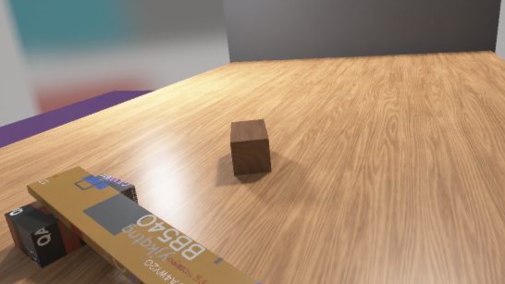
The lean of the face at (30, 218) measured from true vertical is 90 deg.
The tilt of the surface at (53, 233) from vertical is 0 deg.
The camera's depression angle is 19 deg.
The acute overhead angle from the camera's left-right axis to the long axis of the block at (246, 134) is 88 deg.
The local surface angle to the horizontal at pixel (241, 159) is 90 deg.
